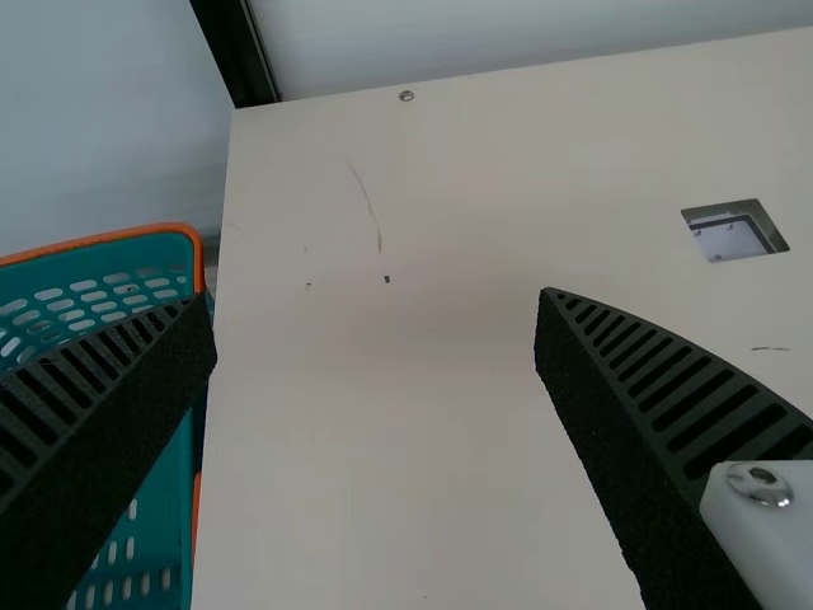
width (the square-cornered cutout):
2.4 in
line length the square-cornered cutout seen at (738, 229) to the teal basket seen at (60, 295):
24.2 in
depth of the square-cornered cutout:
14.6 in
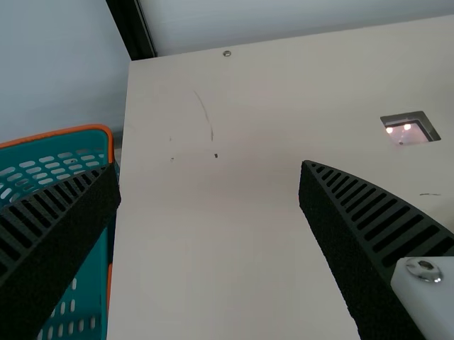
line length the square-cornered cutout seen at (407, 129) to the teal basket seen at (33, 164):
23.9 in
depth of the square-cornered cutout:
14.5 in
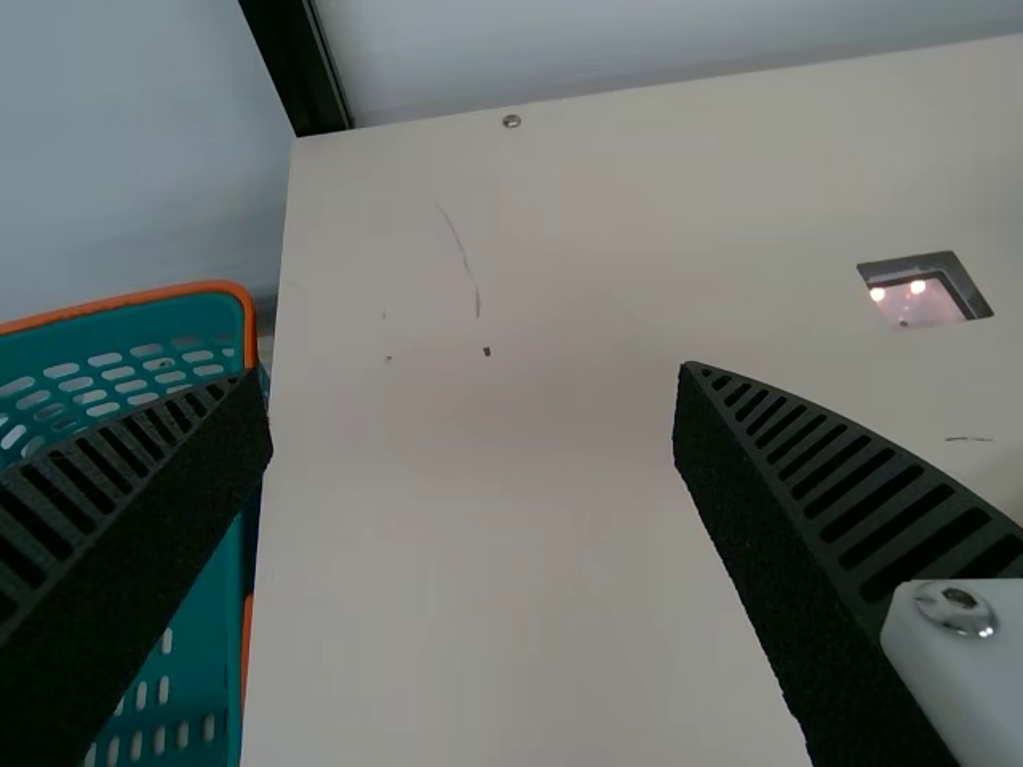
line length the teal basket seen at (75, 371) to the square-cornered cutout seen at (918, 291):
24.0 in
depth of the teal basket:
19.5 in
